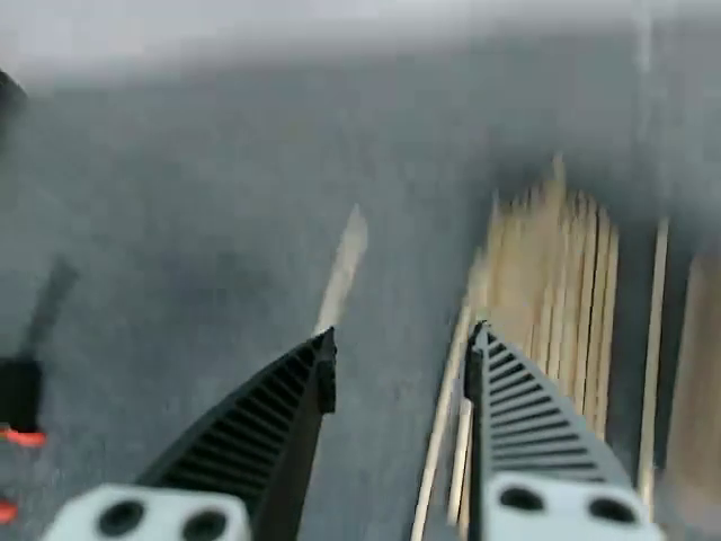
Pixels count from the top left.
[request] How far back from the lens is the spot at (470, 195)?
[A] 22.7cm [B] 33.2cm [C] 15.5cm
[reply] [B]
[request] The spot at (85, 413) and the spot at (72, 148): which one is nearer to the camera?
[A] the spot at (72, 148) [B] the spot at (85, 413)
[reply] [B]
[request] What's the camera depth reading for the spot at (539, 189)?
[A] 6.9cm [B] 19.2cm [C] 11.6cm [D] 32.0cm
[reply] [D]
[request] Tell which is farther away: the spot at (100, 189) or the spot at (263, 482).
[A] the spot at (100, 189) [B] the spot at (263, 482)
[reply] [A]
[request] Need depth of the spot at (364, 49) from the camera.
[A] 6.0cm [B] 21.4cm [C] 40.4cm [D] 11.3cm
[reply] [C]
